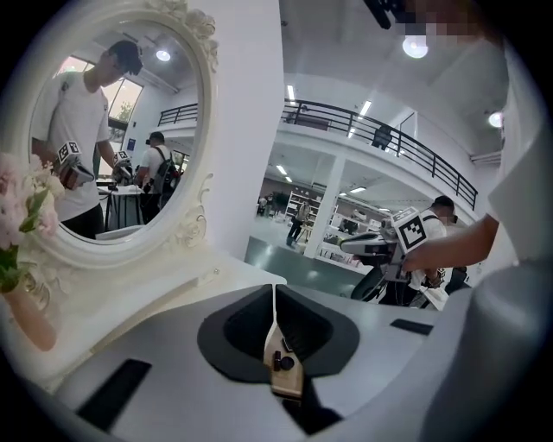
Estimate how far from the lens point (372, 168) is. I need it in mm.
roughly 2444 millimetres
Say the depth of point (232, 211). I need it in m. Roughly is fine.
roughly 0.75 metres
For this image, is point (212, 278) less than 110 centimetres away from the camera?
yes
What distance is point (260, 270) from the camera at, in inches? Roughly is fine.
roughly 25 inches
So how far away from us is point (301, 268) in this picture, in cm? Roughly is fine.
roughly 254 centimetres
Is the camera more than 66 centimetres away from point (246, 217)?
yes
